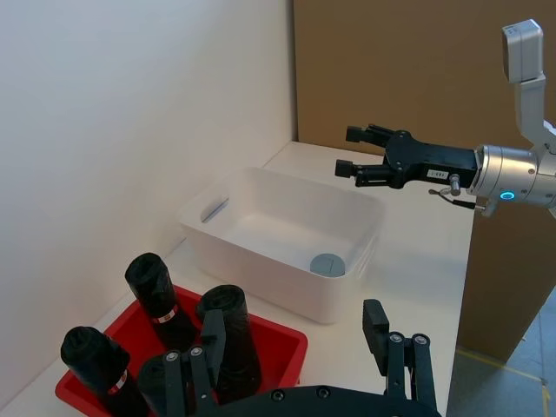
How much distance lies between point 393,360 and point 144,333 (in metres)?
0.42

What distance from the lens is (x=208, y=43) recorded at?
0.62 metres

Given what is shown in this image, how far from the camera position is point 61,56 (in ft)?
1.32

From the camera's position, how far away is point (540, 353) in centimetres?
108.6

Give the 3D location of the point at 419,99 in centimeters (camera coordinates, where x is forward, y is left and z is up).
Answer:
(78.9, -32.4, 24.2)

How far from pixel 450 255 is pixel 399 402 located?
533 mm

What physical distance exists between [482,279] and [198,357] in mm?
1003

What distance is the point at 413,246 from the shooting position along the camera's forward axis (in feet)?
2.04

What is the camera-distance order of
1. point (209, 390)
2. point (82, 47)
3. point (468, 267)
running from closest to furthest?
point (209, 390) → point (82, 47) → point (468, 267)

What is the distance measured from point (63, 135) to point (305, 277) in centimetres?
35.2

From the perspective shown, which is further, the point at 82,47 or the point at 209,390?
the point at 82,47

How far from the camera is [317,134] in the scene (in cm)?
96.1

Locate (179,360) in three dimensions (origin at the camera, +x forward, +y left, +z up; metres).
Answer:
(0.157, 0.046, -0.072)

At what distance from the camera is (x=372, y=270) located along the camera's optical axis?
22.83 inches

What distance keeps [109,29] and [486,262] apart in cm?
98.9

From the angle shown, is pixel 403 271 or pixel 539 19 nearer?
pixel 403 271

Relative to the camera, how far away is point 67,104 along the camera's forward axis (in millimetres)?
419

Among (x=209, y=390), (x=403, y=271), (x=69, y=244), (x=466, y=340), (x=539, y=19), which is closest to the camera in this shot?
(x=209, y=390)

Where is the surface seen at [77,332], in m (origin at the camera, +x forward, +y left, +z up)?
(0.325, 0.193, -0.123)

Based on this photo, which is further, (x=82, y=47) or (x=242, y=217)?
(x=242, y=217)

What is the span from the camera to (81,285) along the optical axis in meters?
0.49

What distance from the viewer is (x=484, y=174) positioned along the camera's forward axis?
1.161 feet

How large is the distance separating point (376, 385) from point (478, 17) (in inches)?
27.25
